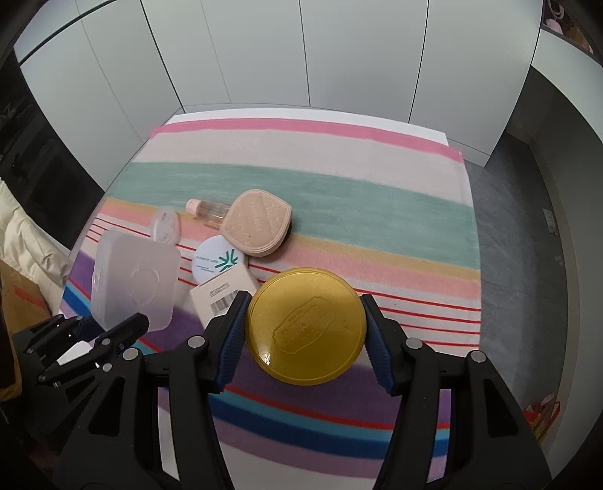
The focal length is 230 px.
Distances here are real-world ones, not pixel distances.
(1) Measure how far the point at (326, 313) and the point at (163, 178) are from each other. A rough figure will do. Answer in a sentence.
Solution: Measured in 3D, the distance from the point at (326, 313) to the point at (163, 178) is 13 inches.
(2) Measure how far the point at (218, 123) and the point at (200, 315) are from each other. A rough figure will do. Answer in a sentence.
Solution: Measured in 3D, the distance from the point at (218, 123) to the point at (200, 315) is 13 inches.
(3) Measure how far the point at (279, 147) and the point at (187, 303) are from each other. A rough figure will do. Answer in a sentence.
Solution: Measured in 3D, the distance from the point at (279, 147) to the point at (187, 303) is 9 inches.
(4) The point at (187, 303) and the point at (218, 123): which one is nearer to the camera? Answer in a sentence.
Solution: Of the point at (187, 303) and the point at (218, 123), nearest the camera position is the point at (187, 303).
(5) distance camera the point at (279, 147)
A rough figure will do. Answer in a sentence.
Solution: The camera is separated from the point at (279, 147) by 12 inches.
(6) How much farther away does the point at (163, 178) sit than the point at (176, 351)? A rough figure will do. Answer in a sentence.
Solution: How much farther the point at (163, 178) is than the point at (176, 351) from the camera: 9 inches.
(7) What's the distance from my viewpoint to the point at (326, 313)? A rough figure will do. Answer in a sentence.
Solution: The distance between the lens and the point at (326, 313) is 4 inches.
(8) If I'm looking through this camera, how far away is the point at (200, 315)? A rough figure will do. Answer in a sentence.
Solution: The range from the camera to the point at (200, 315) is 6 inches.
